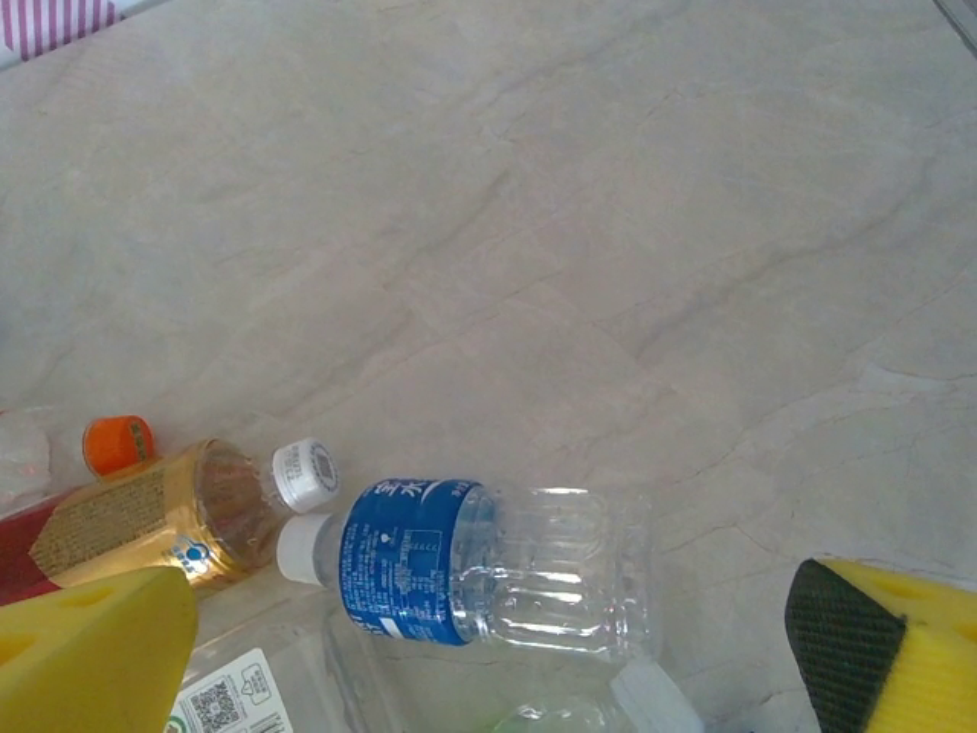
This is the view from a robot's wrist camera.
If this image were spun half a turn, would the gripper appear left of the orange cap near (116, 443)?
yes
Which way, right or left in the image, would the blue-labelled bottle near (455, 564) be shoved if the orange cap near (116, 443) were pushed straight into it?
right
